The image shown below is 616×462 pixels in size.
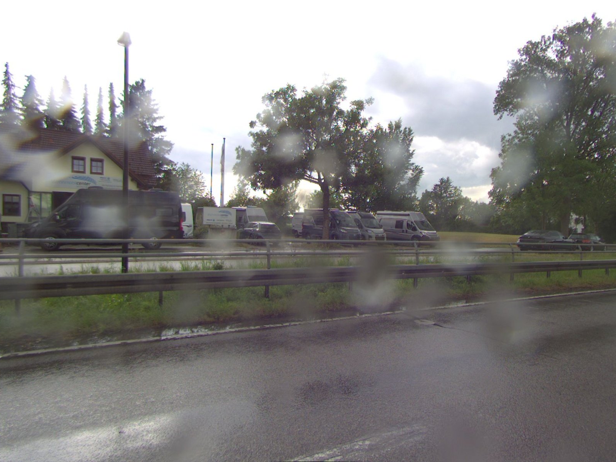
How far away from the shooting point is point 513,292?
399 inches

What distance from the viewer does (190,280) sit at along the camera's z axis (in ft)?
21.7

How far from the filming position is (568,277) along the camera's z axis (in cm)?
1239

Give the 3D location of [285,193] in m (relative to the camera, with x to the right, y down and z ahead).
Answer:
(-3.51, -5.59, 59.50)

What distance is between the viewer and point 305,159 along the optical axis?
73.4 ft

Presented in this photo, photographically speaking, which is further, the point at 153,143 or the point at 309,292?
the point at 153,143

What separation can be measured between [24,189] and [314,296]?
27445mm

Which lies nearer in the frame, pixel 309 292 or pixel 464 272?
pixel 309 292

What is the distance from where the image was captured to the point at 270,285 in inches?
345

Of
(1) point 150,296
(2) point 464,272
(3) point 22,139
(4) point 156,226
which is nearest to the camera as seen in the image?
(1) point 150,296

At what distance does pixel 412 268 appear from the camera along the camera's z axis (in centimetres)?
906

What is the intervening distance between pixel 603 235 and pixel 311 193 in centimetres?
4372

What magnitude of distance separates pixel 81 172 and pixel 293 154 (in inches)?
640

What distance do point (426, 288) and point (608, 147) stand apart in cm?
4197

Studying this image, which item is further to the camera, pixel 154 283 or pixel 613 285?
pixel 613 285

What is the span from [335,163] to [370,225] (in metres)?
8.26

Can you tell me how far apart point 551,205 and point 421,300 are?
41.2 metres

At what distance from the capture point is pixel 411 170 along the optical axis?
41157 millimetres

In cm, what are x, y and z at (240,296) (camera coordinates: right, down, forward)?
(-130, 122, 739)

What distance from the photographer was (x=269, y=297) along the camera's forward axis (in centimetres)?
789

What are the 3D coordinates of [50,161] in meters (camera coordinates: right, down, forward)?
(-17.93, -4.63, 26.98)

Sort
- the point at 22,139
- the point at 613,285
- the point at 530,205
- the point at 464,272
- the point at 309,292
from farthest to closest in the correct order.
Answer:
1. the point at 530,205
2. the point at 22,139
3. the point at 613,285
4. the point at 464,272
5. the point at 309,292

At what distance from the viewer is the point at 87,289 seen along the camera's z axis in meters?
5.88
